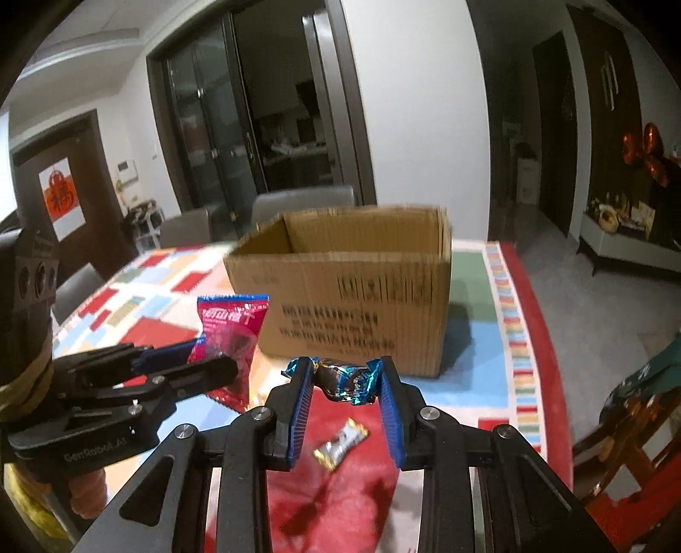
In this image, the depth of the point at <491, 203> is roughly 112.3 cm.
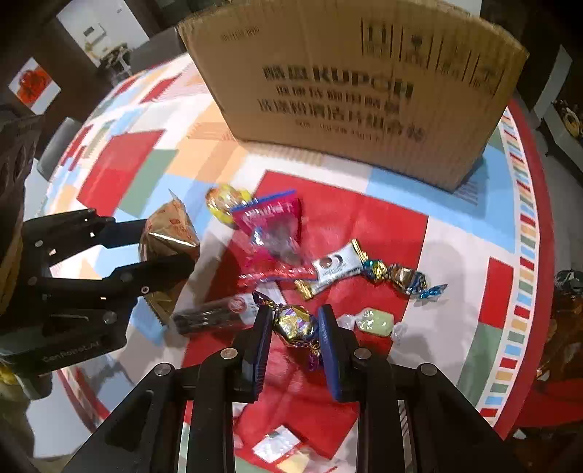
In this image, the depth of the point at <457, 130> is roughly 10.4 cm.
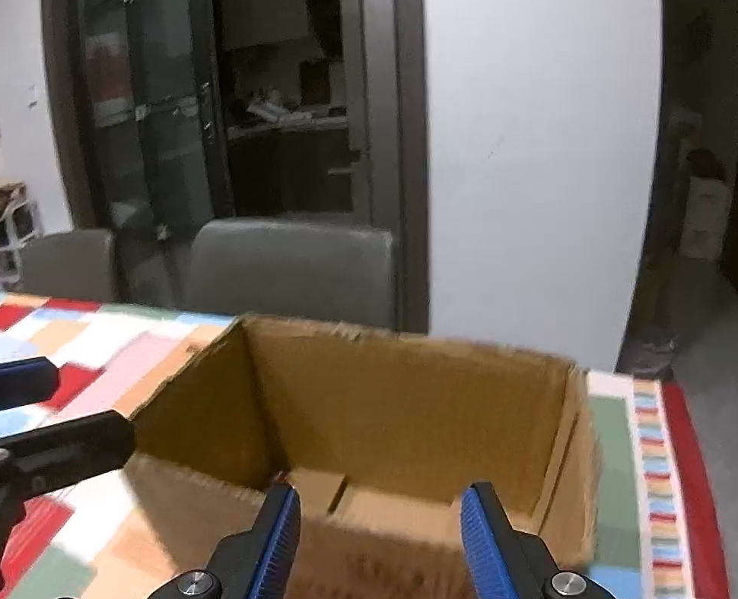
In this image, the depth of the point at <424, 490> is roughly 33.8 cm.
